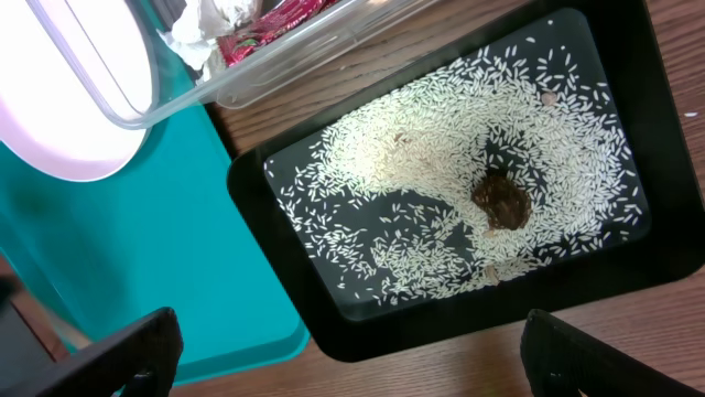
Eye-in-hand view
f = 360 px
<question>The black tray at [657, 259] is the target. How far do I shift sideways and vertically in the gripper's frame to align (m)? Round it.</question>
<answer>It's 0.21 m right and 0.07 m down in the gripper's frame.</answer>
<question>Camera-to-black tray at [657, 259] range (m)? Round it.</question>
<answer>I'd estimate 0.24 m.</answer>
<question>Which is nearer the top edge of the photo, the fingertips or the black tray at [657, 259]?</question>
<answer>The black tray at [657, 259] is nearer the top of the photo than the fingertips.</answer>
